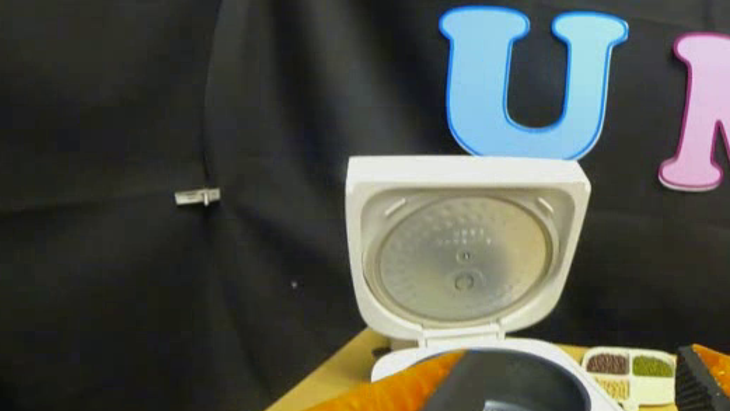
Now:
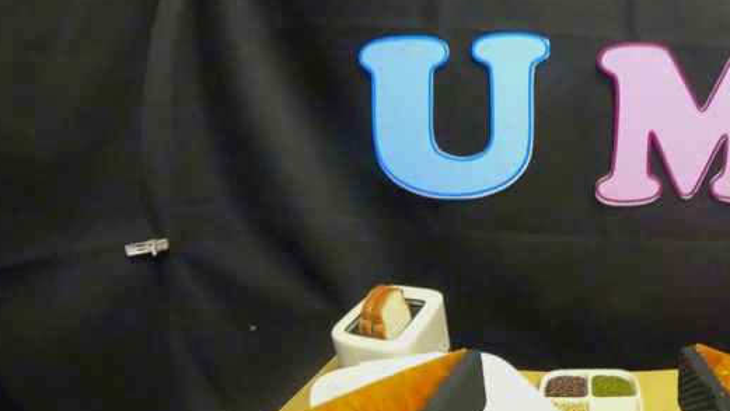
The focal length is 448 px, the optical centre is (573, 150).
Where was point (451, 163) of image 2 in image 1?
[522, 134]
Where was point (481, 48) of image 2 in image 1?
[561, 25]
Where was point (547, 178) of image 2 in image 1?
[613, 157]
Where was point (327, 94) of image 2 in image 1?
[402, 58]
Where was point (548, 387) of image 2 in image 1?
[590, 364]
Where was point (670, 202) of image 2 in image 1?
[729, 191]
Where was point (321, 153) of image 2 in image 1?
[391, 116]
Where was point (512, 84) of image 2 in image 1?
[588, 63]
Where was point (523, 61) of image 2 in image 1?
[601, 41]
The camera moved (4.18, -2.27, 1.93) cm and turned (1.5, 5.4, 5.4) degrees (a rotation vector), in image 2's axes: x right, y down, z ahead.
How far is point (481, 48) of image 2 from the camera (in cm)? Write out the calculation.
Same point in image 1: (561, 25)
Lens distortion: too large to triangulate
Depth ≈ 69.7 cm
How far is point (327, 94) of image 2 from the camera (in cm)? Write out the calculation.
Same point in image 1: (402, 58)
Lens distortion: too large to triangulate
Depth ≈ 67.6 cm
